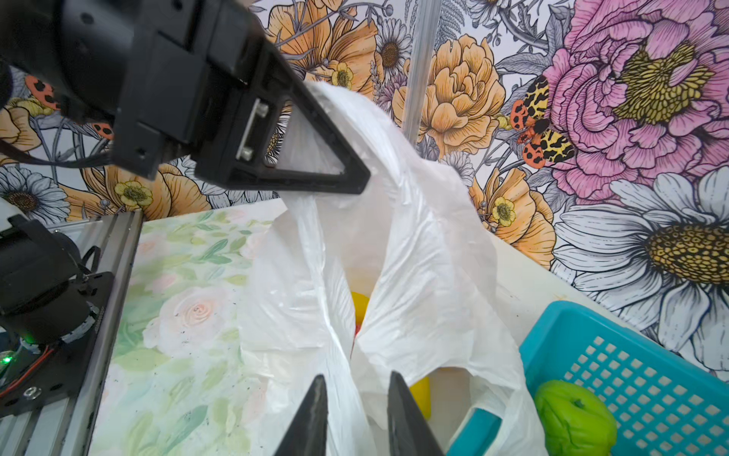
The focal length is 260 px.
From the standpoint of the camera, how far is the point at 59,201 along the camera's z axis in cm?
51.2

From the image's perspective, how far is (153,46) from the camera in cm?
8.1

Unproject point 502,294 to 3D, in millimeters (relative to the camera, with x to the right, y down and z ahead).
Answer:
(255, 87, 447)

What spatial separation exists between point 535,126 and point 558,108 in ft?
0.143

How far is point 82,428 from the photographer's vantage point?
26.4cm

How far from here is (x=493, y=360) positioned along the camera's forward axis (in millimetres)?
158

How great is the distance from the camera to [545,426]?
0.792 ft

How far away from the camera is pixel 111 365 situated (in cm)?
31.4

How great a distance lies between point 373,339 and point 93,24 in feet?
0.563

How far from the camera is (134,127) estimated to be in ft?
0.288

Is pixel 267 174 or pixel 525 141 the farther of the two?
pixel 525 141

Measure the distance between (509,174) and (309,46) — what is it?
52.2 centimetres

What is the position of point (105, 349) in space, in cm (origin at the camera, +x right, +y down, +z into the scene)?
(-32.9, 13.1, 33.2)

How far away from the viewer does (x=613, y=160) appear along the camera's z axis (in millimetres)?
412

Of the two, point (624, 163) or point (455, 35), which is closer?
point (624, 163)

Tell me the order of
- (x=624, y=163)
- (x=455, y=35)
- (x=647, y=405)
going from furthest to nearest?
(x=455, y=35) → (x=624, y=163) → (x=647, y=405)

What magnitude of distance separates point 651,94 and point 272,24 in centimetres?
65.1
